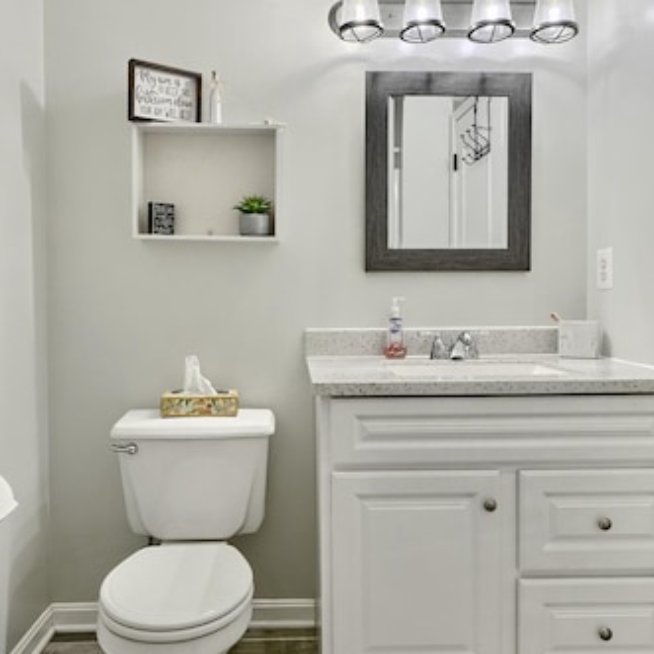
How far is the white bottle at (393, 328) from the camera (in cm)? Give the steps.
Opposite edges: (395, 297), (395, 359)
Actual size ≈ 19.9 cm
Size in the image = 359 - 297 = 62 px
Focal length ≈ 630 px
Depth = focal length × actual size / size in the image = 630 × 19.9 / 62 = 202.2 cm
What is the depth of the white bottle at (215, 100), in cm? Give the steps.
Opposite edges: (214, 70), (216, 124)
Actual size ≈ 17.5 cm
Size in the image = √((216 - 214)² + (124 - 70)²) = 54 px
Depth = focal length × actual size / size in the image = 630 × 17.5 / 54 = 204.2 cm
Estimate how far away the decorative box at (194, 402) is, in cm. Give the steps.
Opposite edges: (159, 404), (239, 403)
Actual size ≈ 24.7 cm
Size in the image = √((239 - 159)² + (404 - 403)²) = 80 px
Depth = focal length × actual size / size in the image = 630 × 24.7 / 80 = 194.5 cm
